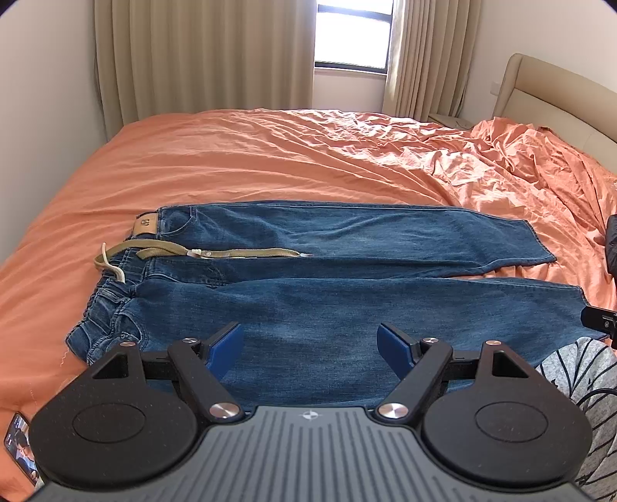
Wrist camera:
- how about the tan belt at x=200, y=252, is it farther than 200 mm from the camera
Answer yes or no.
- Yes.
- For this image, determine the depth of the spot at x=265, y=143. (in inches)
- About 31.8 in.
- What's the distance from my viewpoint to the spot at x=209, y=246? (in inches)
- About 18.3 in.
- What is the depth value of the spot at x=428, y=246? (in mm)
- About 531 mm.
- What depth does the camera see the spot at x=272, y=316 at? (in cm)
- About 36.3 cm.
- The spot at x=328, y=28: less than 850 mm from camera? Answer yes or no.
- No.
